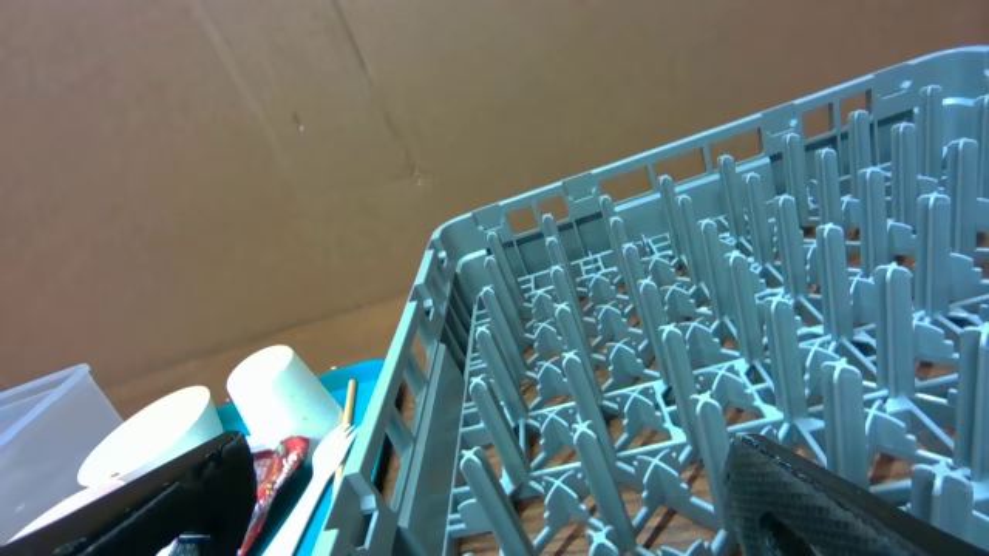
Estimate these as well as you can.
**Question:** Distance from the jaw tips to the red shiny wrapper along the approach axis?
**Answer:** 8.6 in.

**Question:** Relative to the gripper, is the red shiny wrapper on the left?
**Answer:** Yep.

